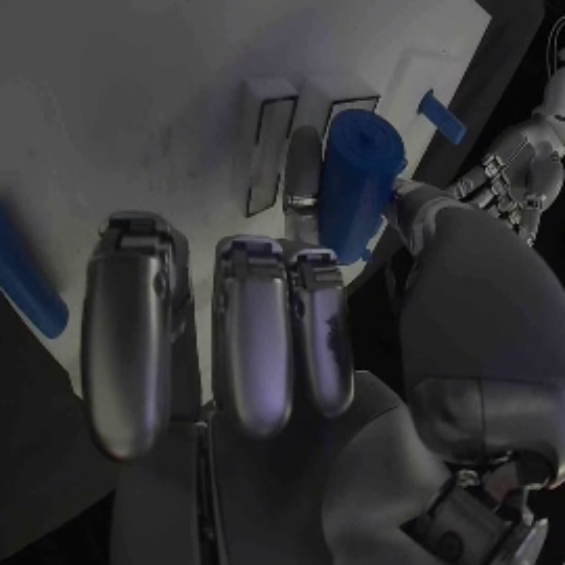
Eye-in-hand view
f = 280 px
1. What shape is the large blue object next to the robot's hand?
It is shaped like a cylinder.
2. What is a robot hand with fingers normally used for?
It is normally used for gripping and moving objects.
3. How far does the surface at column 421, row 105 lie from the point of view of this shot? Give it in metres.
~0.194 metres
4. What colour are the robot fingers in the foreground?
The robot fingers are a metallic silver-grey.
